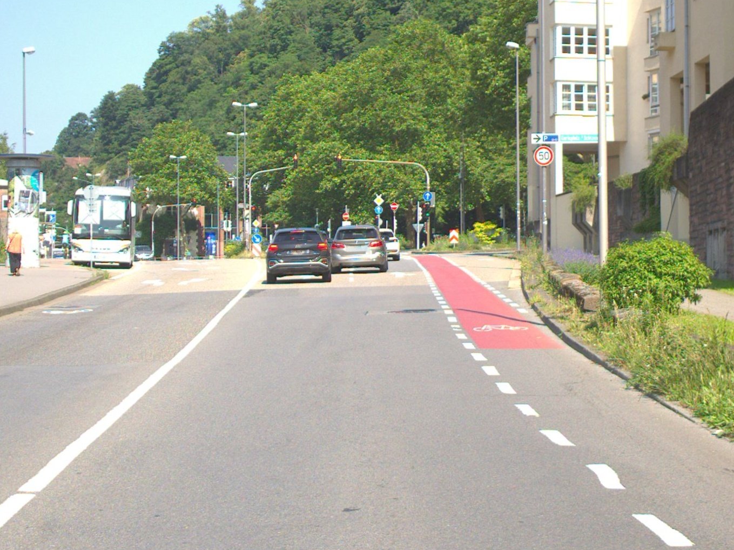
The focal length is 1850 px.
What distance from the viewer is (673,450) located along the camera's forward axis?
1319cm

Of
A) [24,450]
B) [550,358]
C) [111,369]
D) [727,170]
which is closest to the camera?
[24,450]

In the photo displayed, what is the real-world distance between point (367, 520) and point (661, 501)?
1.92 meters

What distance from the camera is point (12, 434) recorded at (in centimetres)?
1400

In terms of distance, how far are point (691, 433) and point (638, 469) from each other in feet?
6.90

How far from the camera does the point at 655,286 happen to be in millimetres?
23640

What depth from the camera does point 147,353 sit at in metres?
23.2

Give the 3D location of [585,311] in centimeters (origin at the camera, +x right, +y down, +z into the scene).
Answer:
(336, 55, 2846)

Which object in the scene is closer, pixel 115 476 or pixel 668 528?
pixel 668 528

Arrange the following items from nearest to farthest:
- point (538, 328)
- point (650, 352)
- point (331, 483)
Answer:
point (331, 483), point (650, 352), point (538, 328)

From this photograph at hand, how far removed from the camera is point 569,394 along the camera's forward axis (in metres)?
17.4

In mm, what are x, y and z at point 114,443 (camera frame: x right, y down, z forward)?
(-1805, 1202, 13228)

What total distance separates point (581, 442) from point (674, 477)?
1788mm

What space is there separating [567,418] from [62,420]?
4.11 m

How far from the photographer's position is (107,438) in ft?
44.6

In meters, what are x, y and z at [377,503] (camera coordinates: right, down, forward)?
(0.06, 1.29, 10.49)

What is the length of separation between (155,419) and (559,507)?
5405 mm

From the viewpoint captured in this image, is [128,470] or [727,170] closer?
[128,470]

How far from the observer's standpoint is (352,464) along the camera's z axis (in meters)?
12.2

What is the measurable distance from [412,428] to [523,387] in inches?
143

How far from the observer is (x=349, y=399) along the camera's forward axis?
1668cm

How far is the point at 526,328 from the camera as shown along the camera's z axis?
27385 mm

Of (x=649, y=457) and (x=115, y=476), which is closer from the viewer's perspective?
(x=115, y=476)
